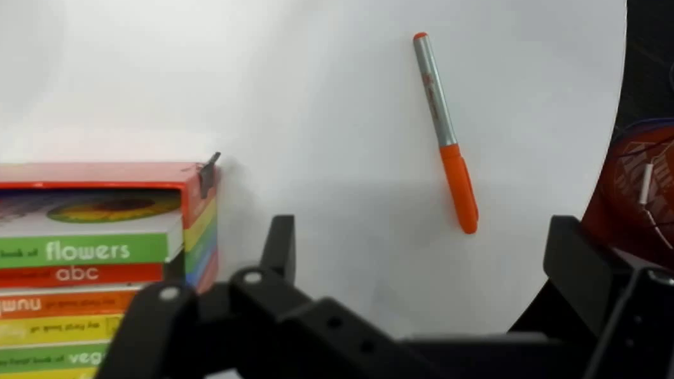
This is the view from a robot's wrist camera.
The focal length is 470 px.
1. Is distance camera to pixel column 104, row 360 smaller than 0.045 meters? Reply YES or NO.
NO
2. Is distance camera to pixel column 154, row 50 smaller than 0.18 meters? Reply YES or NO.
NO
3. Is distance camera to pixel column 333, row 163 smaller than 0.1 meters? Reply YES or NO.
NO
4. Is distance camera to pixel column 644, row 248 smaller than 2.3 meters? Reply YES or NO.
YES
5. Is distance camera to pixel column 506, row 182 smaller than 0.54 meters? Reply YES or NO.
YES
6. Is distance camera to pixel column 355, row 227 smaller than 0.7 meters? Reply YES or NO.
YES
